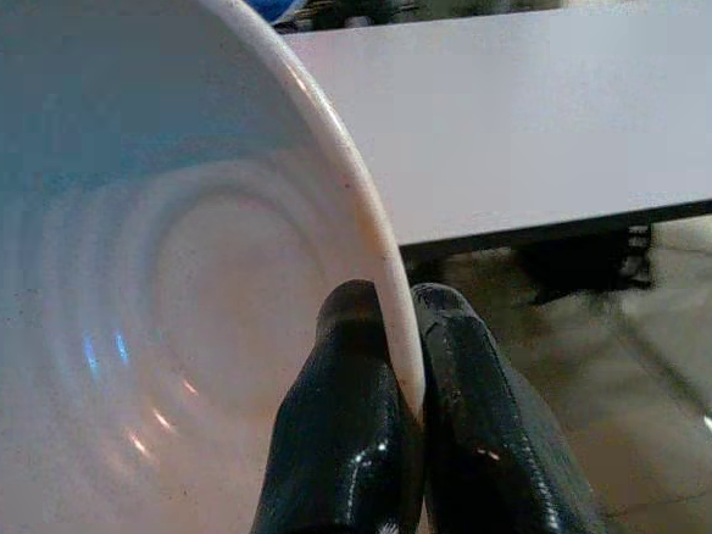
Find the distance between the spot at pixel x=157, y=522 and the camera.
A. 6.9 cm
B. 13.7 cm
C. 1.8 cm
D. 3.5 cm
=> B
Estimate depth: the spot at pixel x=237, y=371.
A. 6.1 cm
B. 13.4 cm
=> B
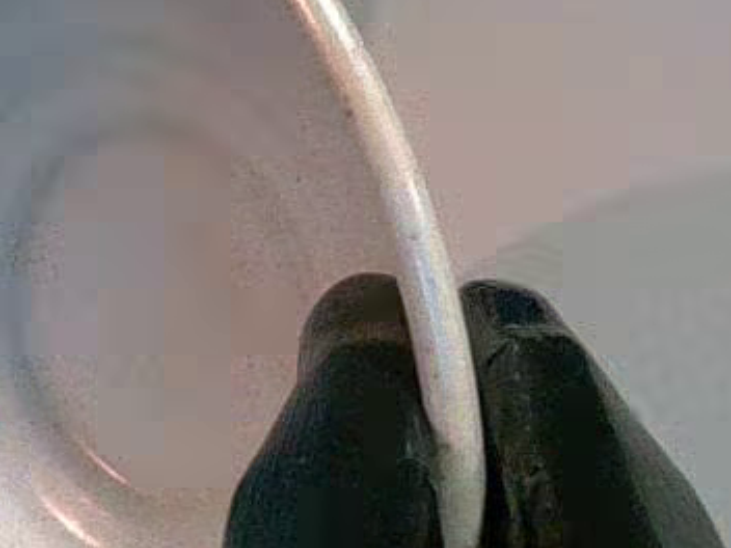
Find the distance between the spot at pixel x=100, y=245 and the camera.
A. 13.9 cm
B. 20.4 cm
=> A
Estimate depth: the spot at pixel x=705, y=218.
A. 24.5 cm
B. 40.5 cm
=> A
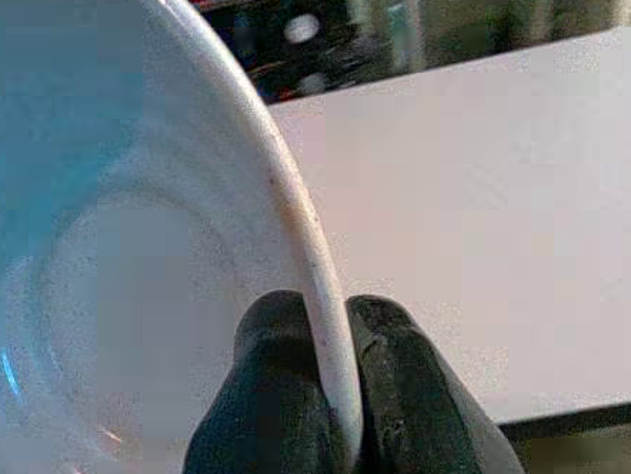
Find the distance between the spot at pixel x=504, y=371 and the camera.
A. 29.7 cm
B. 13.5 cm
=> A
Estimate depth: the spot at pixel x=129, y=261.
A. 13.0 cm
B. 6.1 cm
C. 8.9 cm
D. 4.2 cm
=> A
